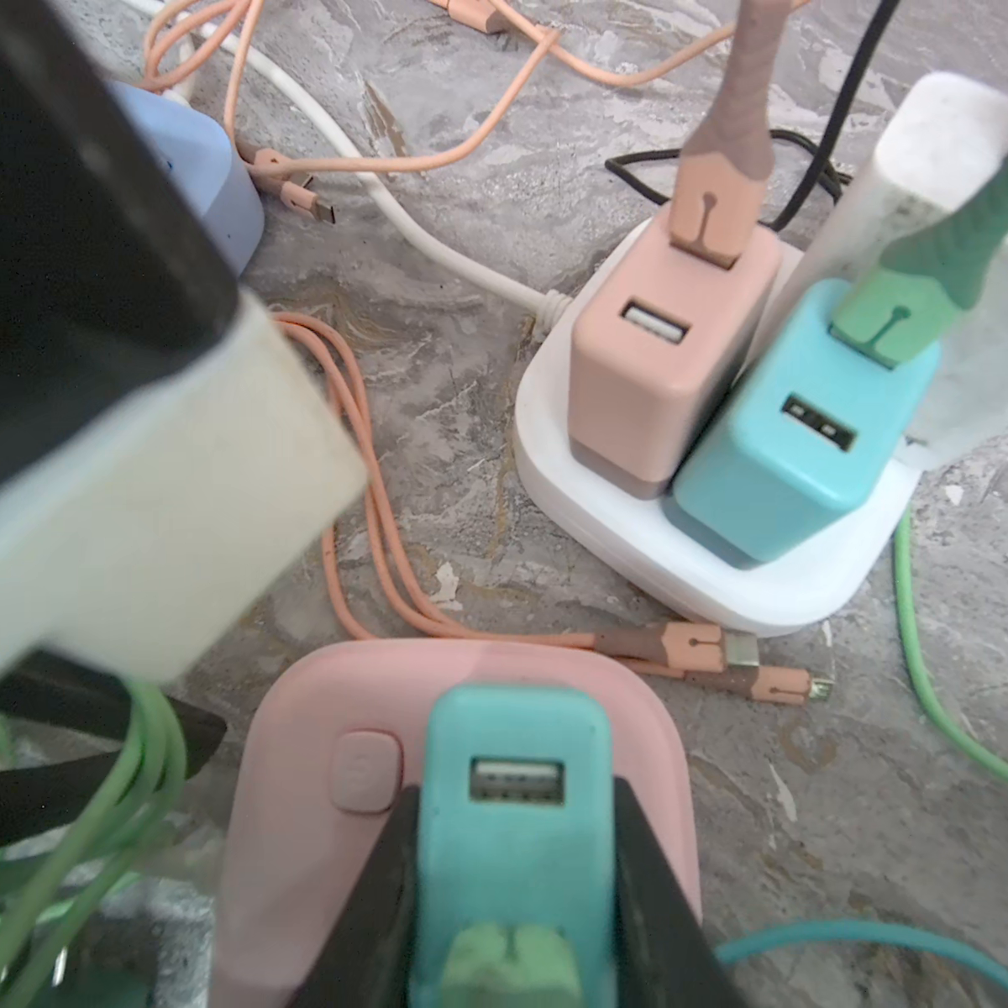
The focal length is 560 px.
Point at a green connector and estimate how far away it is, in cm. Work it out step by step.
Pixel: (511, 960)
Endpoints: (444, 965), (576, 965)
Size in the image = 576 - 444 = 132 px
Actual size ≈ 1.5 cm
Distance from the camera = focal length · actual size / size in the image = 560 · 1.5 / 132 = 6.4 cm
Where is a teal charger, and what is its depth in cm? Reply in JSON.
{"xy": [785, 454], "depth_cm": 9.3}
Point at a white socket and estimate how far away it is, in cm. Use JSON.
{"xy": [729, 578], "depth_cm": 13.1}
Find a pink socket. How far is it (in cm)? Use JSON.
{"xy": [305, 872], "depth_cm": 11.5}
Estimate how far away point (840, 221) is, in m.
0.107
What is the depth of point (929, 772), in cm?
14.6
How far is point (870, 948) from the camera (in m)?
0.134
